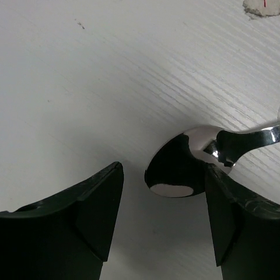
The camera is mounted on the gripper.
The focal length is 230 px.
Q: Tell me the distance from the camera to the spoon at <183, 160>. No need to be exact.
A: About 15 centimeters
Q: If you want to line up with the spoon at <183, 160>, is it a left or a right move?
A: Right
